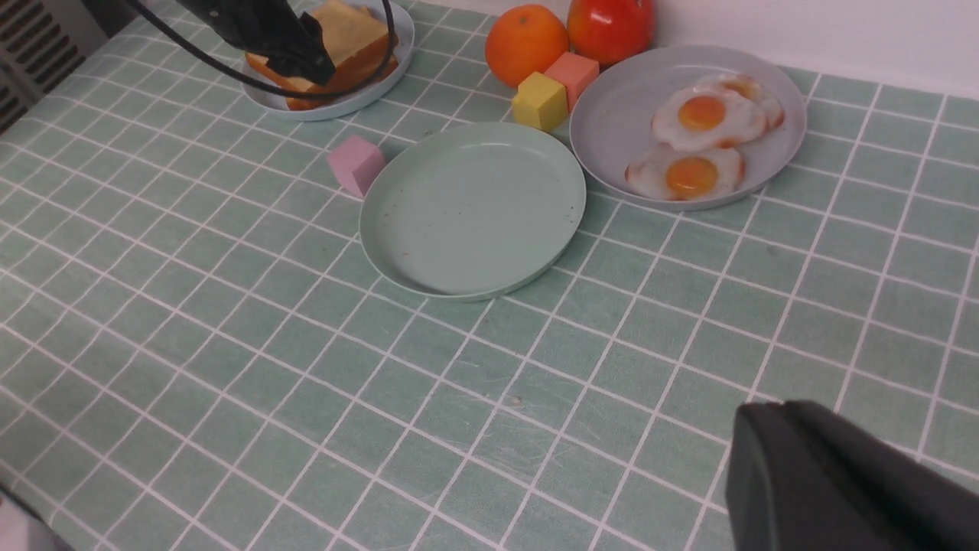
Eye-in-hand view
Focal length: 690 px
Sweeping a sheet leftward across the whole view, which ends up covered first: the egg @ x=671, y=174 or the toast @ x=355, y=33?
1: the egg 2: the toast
1
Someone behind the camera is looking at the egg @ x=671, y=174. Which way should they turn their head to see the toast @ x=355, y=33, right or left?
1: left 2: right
1
